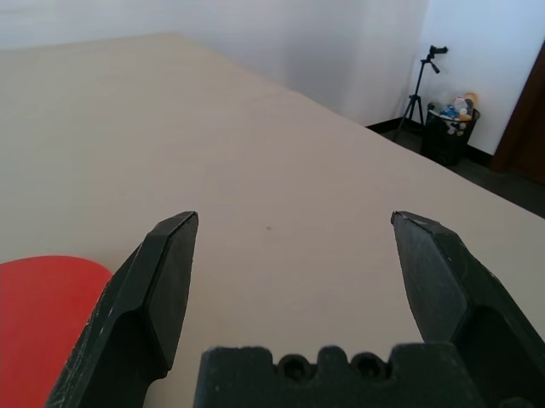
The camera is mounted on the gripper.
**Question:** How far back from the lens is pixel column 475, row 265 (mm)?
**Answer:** About 85 millimeters.

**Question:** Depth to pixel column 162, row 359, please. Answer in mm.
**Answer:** About 85 millimeters.

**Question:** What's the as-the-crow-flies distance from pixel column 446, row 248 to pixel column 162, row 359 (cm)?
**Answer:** About 8.1 centimeters.

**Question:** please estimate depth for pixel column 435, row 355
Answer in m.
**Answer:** About 0.061 meters.

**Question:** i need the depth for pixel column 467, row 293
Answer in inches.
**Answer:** About 3.1 inches.

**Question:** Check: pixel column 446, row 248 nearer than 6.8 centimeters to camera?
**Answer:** No.

